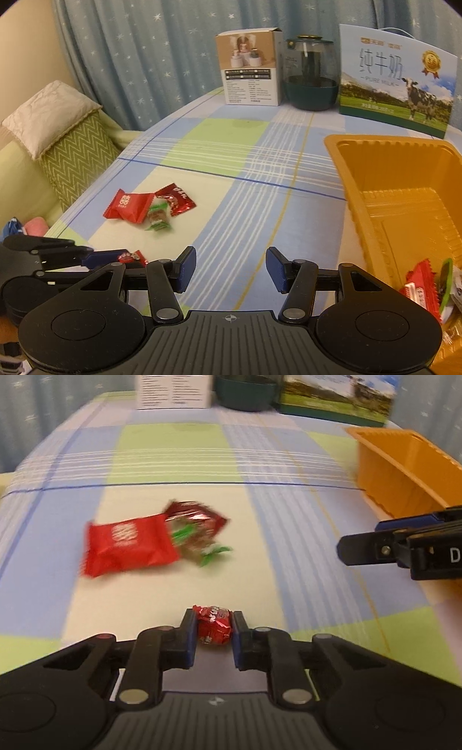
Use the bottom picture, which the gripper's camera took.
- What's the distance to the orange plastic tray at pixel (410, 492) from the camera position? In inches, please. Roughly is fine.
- around 9 inches
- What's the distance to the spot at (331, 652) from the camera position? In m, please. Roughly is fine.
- around 0.08 metres
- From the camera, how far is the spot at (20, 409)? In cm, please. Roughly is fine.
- around 52 centimetres
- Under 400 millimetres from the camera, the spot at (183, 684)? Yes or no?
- yes
